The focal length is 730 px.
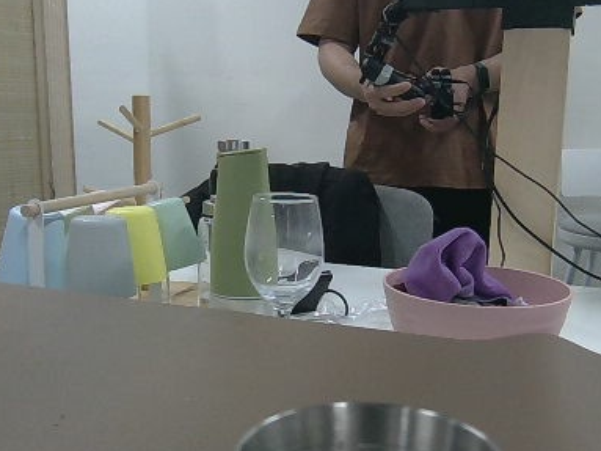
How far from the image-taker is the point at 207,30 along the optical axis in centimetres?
268.1

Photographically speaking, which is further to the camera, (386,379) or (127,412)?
(386,379)

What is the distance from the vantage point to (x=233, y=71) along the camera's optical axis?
2675 mm

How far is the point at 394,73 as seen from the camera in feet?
4.461

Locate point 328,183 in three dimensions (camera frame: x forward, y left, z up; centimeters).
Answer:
(143.9, -5.6, 8.3)

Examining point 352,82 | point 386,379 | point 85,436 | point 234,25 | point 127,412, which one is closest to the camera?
point 85,436

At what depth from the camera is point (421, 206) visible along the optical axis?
1396 mm

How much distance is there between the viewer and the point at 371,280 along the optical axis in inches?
47.68

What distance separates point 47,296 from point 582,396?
46.6 centimetres

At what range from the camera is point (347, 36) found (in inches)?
62.34

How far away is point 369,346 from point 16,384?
0.247m

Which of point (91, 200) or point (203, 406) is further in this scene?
point (91, 200)

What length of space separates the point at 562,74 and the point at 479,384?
74.6 centimetres

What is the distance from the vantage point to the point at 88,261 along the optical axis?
2.479ft

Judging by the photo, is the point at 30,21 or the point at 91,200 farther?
the point at 30,21

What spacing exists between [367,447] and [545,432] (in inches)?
11.34

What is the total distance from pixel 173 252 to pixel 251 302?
0.183 m

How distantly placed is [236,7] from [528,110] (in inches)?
68.51

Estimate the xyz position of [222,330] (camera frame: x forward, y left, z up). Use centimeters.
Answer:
(57.6, 6.2, -8.3)

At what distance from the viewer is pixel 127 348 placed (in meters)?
0.535

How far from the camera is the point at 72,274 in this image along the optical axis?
75.9 cm

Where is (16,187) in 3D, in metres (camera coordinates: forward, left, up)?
(1.924, 0.742, 0.098)

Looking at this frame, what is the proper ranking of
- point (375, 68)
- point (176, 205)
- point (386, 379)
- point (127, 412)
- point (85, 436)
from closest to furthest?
point (85, 436) < point (127, 412) < point (386, 379) < point (176, 205) < point (375, 68)
